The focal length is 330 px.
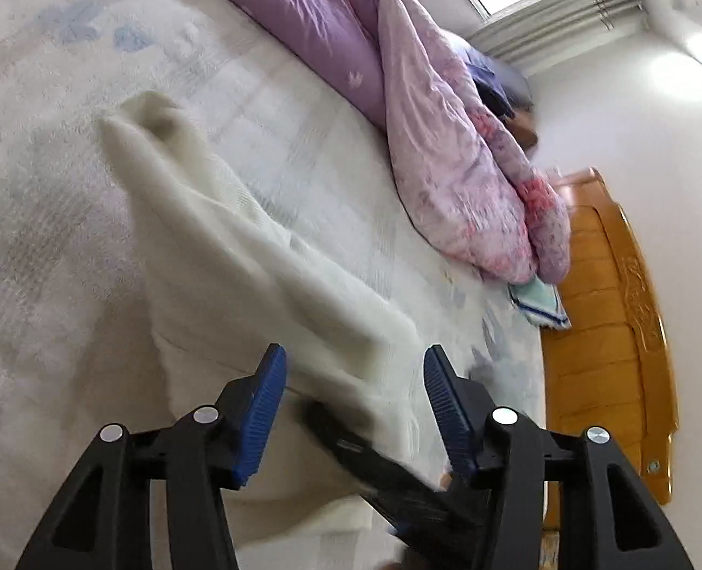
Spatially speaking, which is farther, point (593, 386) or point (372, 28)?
point (593, 386)

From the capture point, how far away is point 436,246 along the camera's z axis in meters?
0.746

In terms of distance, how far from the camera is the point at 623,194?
1.444 metres

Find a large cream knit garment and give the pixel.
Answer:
(245, 287)

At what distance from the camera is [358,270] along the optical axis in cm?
51.8

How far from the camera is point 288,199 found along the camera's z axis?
1.433 feet

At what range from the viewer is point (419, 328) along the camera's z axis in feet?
2.001

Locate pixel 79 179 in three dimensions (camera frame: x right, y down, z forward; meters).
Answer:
(-0.256, -0.095, 0.221)

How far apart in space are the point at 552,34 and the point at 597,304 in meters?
2.601

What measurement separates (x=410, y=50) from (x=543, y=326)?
4.288 feet

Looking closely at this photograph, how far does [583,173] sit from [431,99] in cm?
161.4

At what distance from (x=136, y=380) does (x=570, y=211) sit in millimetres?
2010

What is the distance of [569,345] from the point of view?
1.245 m

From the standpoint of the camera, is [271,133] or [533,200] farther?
[533,200]

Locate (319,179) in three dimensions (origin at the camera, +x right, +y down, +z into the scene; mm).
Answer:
(-50, -165, 498)

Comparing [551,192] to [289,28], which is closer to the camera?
[289,28]

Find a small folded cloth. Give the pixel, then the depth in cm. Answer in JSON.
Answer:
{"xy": [539, 303], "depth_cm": 122.3}

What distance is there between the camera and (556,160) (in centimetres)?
193.8

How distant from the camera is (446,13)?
2.110 m

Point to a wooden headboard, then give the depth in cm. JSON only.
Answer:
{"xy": [610, 325], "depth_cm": 115.5}

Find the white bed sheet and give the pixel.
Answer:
(18, 243)
